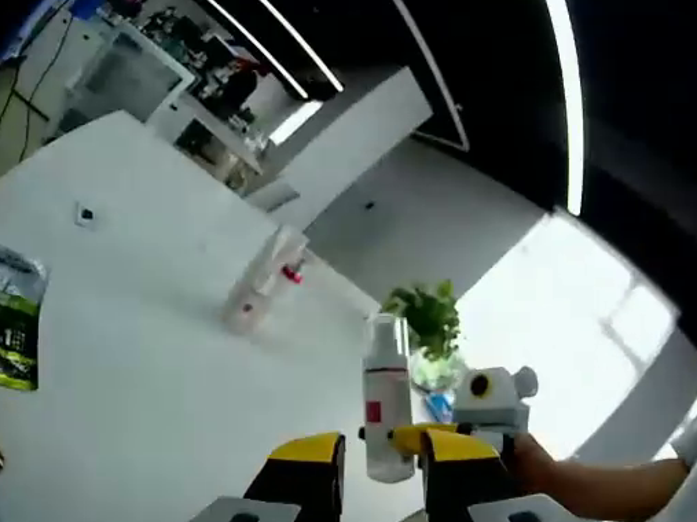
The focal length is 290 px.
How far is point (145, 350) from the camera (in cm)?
23.8
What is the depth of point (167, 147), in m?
0.663
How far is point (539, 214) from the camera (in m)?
2.636
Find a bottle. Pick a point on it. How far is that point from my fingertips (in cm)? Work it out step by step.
Where the fingertips would meet: at (381, 413), depth ≈ 12.4 cm
Bottle: at (386, 404), depth ≈ 18.9 cm
Ahead = object depth - fingertip depth = 18.9 - 12.4 = 6.5 cm
Right of the fingertips ≈ 0.2 cm
Down from the fingertips ≈ 2.0 cm
Total distance = √(ahead² + right² + down²) = √(6.5² + 0.2² + 2.0²) = 6.8 cm
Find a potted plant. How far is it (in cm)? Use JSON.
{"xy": [429, 313], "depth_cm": 119.4}
